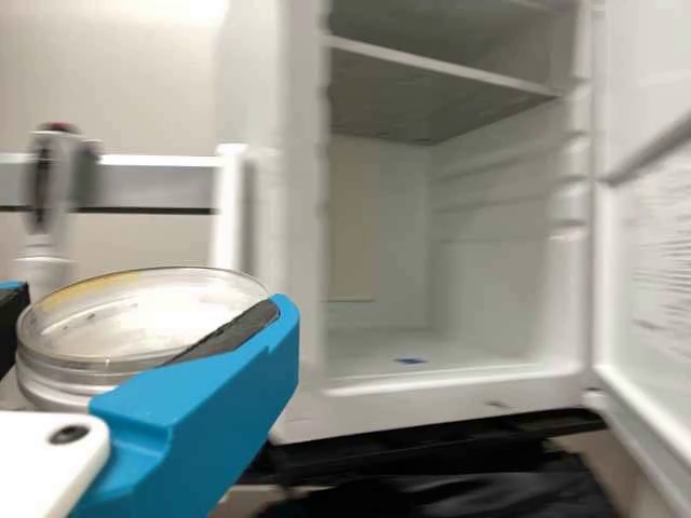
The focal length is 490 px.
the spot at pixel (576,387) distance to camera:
46.7 centimetres
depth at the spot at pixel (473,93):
48.9 centimetres
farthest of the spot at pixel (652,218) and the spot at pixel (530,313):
The spot at pixel (530,313)
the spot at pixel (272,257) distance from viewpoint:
35.6 centimetres
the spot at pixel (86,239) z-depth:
76.8 centimetres
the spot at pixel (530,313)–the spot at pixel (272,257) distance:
31.0 centimetres
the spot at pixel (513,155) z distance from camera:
55.7 centimetres
